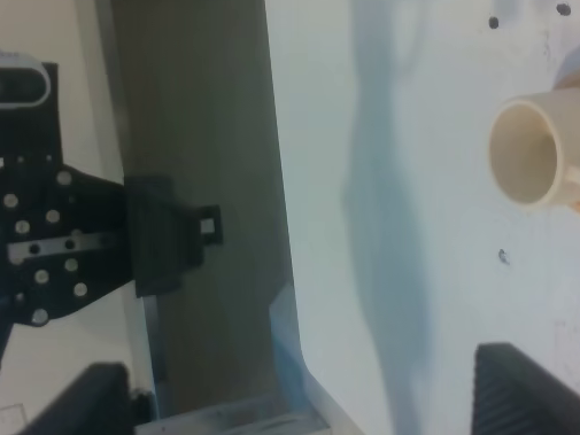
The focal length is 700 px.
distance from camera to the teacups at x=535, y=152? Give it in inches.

13.5

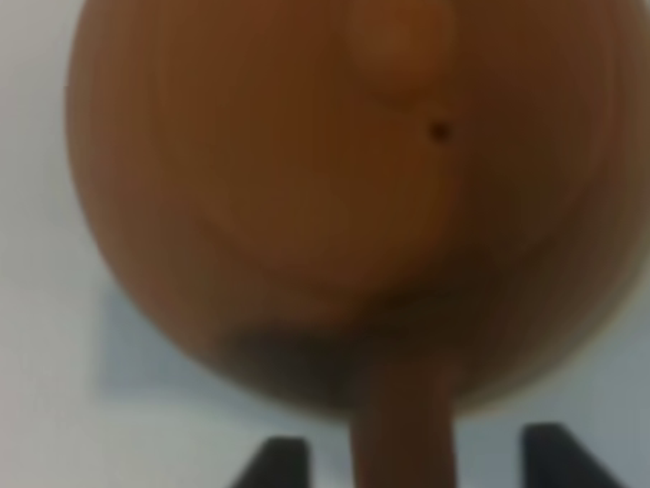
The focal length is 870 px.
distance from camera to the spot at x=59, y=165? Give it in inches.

6.7

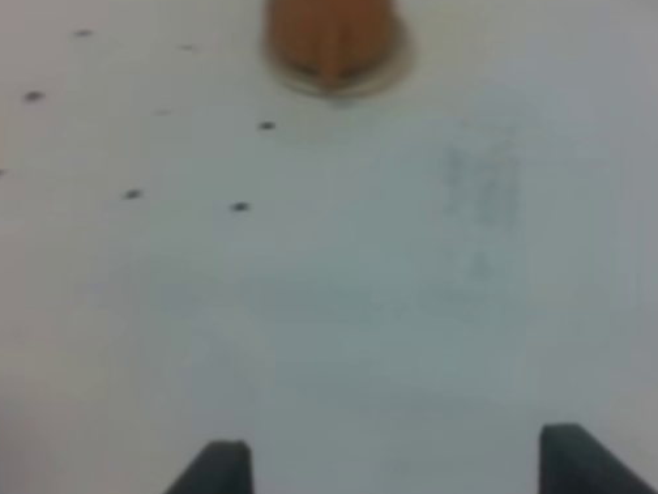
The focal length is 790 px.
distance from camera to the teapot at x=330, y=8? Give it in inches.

19.9

